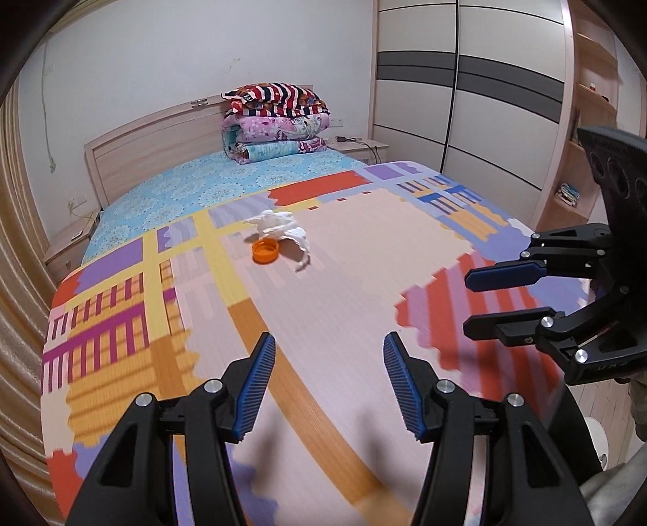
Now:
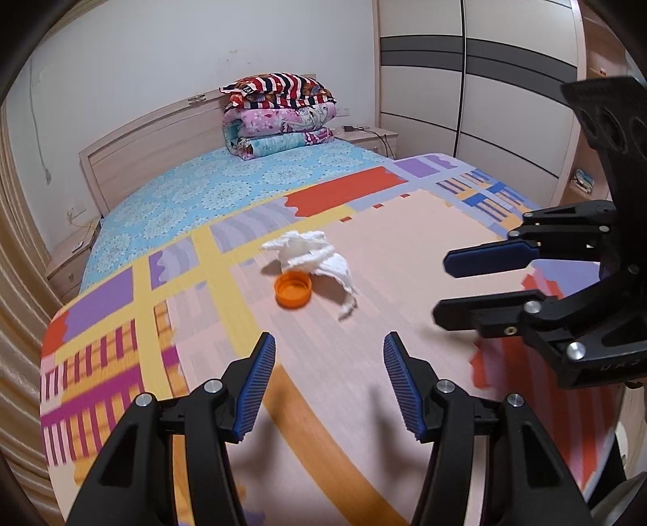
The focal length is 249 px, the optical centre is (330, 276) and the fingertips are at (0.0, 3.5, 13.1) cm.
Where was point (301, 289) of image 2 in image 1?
[271, 251]
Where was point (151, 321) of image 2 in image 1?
[156, 272]
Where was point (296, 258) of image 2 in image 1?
[269, 228]
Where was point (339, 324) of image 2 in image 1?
[295, 274]
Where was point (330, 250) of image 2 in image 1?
[294, 224]
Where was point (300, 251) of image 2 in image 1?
[273, 224]
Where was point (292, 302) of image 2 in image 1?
[263, 258]
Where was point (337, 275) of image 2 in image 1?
[295, 238]
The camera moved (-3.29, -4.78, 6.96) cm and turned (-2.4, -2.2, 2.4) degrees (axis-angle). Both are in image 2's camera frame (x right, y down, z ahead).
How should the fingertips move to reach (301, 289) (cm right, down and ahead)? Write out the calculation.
Match in image 1: (271, 251)
Lens distortion: small
Corrected for the turn = (271, 251) rotated by (2.4, 2.2, -2.4) degrees = (280, 243)
Shift in y = 243 - 289 = -46 px
Pixels from centre = 243 - 276 = -33 px
Depth = (focal length * move down - pixels from centre * move ahead) / shift = (249 * (-4.78) - (-33) * 6.96) / (-46) = (-1190.22 - (-229.68)) / (-46) = -960.54 / (-46) = 20.9 cm
Right of the camera = (x - centre x) * depth / focal length = (301 - 330) * 20.9 / 249 = -2.4 cm
Down from the camera = (y - centre y) * depth / focal length = (289 - 276) * 20.9 / 249 = 1.1 cm
From the fingertips = (right, down, depth) - fingertips = (-2.4, 1.1, 20.9) - (0.0, 3.5, 13.1) = (-2.4, -2.4, 7.8) cm
Between the fingers? no
